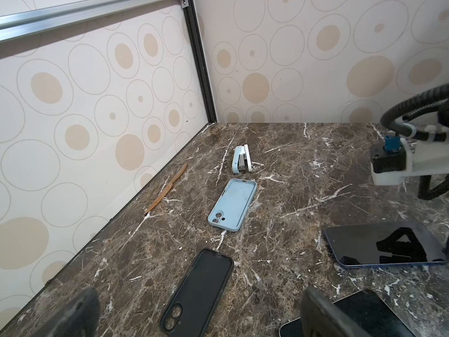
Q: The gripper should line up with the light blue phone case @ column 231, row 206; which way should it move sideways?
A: right
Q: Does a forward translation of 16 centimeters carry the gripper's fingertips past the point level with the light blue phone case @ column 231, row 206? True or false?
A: false
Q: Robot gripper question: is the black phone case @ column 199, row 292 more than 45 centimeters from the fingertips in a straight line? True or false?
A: false
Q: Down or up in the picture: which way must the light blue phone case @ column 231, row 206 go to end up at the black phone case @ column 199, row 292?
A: down
